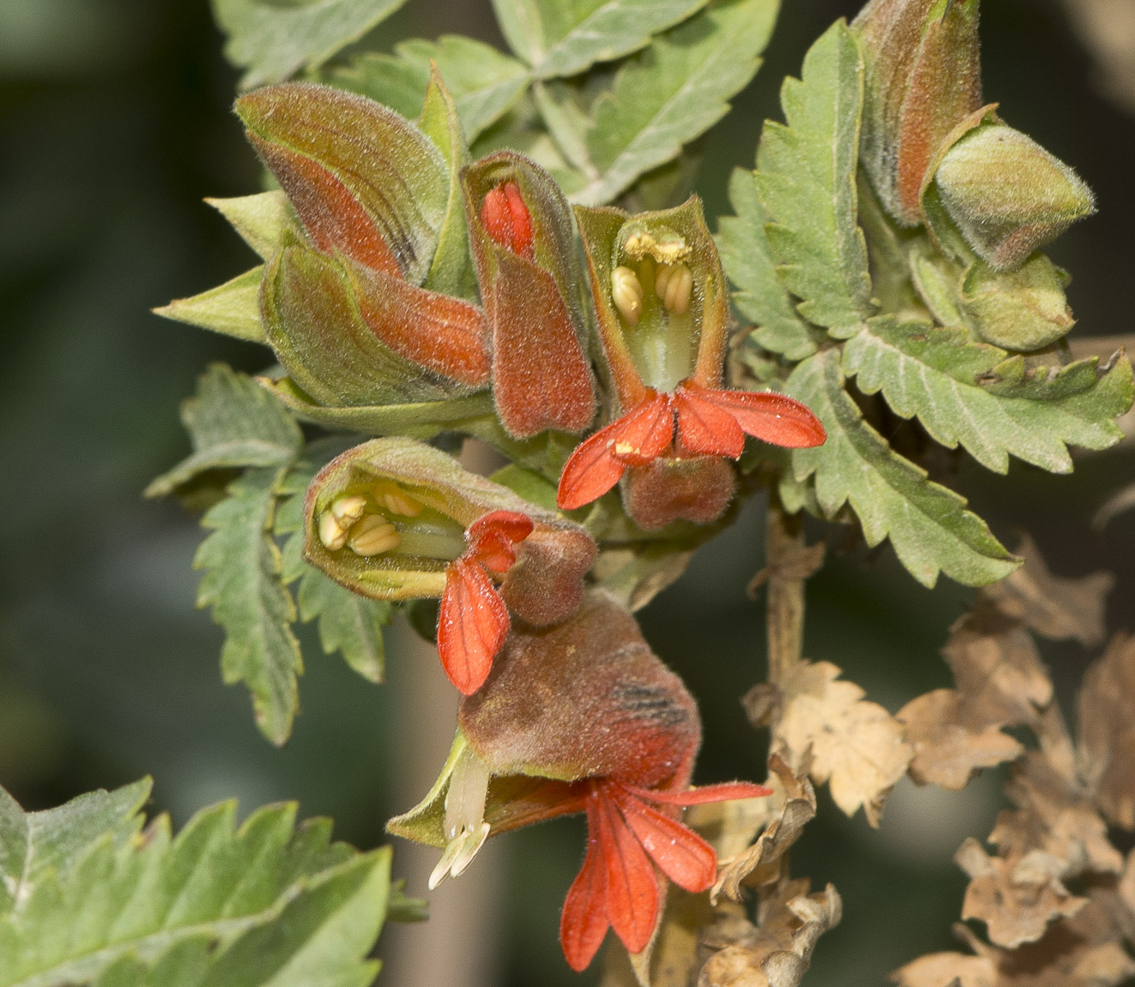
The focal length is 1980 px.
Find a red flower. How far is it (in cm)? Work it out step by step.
Location: (693, 437)
Edges: (565, 465), (804, 405)
Apparent size = √((804 - 565)² + (465 - 405)²) = 246 px
Real size ≈ 1.5 cm
Distance from the camera = focal length × real size / apparent size = 1980 × 1.5 / 246 = 12.1 cm
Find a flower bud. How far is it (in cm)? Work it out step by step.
Location: (530, 294)
Edges: (503, 151), (555, 428)
Apparent size = √((555 - 503)² + (428 - 151)²) = 282 px
Real size ≈ 1.8 cm
Distance from the camera = focal length × real size / apparent size = 1980 × 1.8 / 282 = 12.6 cm
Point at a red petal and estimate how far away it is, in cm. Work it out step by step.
Location: (584, 906)
Edges: (578, 972), (592, 799)
Apparent size = √((592 - 578)² + (972 - 799)²) = 174 px
Real size ≈ 1.1 cm
Distance from the camera = focal length × real size / apparent size = 1980 × 1.1 / 174 = 12.5 cm
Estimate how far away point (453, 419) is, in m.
0.137
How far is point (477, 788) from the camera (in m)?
0.126
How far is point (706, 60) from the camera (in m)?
0.157
